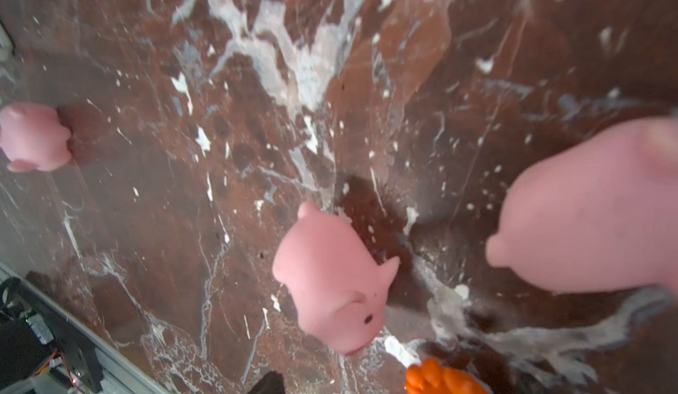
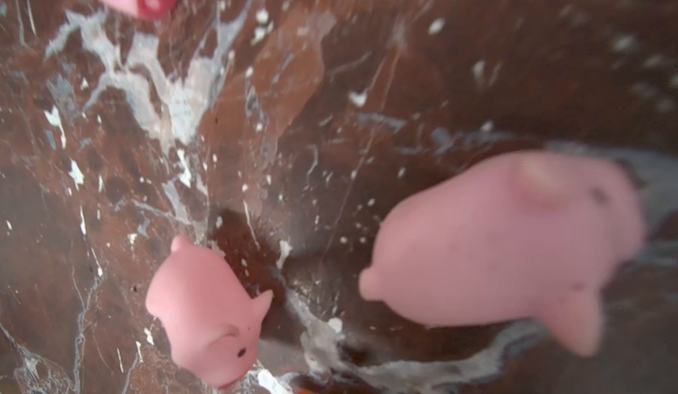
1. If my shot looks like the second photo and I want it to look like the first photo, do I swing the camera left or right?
left
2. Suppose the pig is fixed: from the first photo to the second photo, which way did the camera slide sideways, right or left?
right
